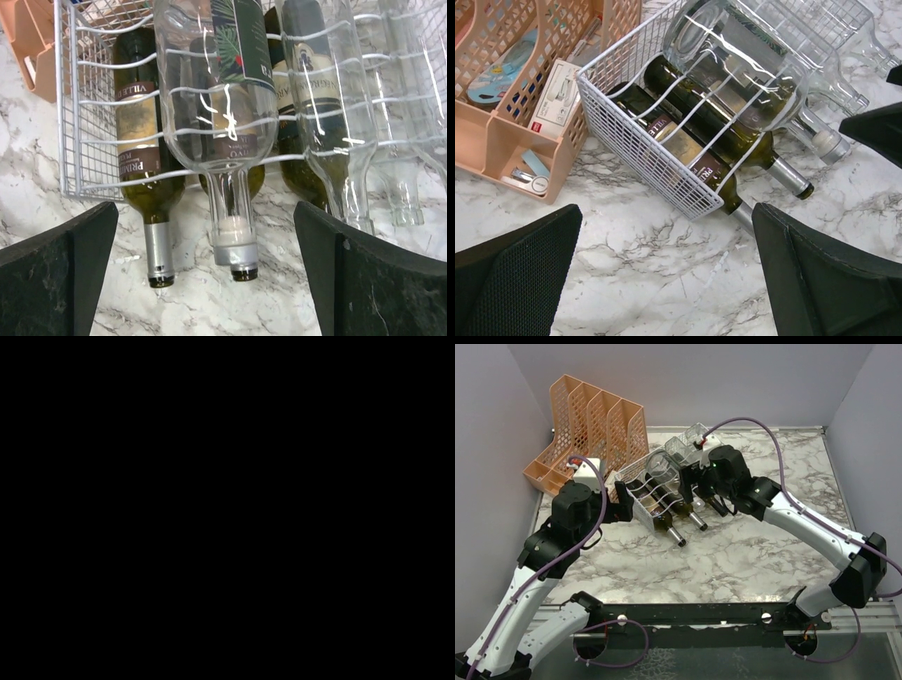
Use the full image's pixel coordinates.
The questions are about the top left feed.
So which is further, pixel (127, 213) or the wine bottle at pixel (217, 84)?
Pixel (127, 213) is further.
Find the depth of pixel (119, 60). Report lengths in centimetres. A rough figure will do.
Roughly 34 centimetres.
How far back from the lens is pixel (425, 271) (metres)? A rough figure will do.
Looks like 0.06 metres.
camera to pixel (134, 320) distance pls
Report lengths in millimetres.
367 millimetres from the camera.
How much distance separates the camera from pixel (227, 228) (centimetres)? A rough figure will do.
It's roughly 22 centimetres from the lens.
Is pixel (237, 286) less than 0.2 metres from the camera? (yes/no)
no
